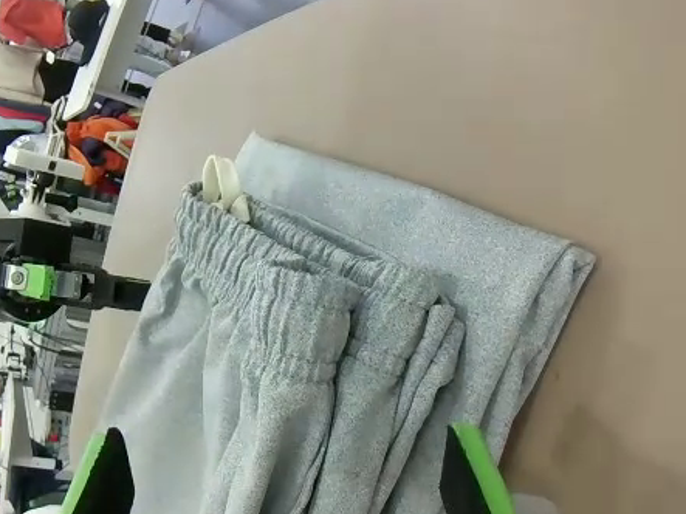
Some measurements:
Along the camera's viewing axis, the spot at (507,321) is 199 millimetres out.
Between the spot at (460,28) and the spot at (341,500), the nearer to the camera turns out to be the spot at (341,500).
Between the spot at (618,267) and the bare worktop seen at (541,99), the object deeper in the scene is the bare worktop seen at (541,99).
The distance from the camera to the spot at (293,446) is 213 millimetres.
The additional distance from the camera to the spot at (93,144), beyond the spot at (558,89), is 2957 millimetres.
The distance separating the bare worktop seen at (541,99) and the spot at (618,267) is roughly 78 millimetres.
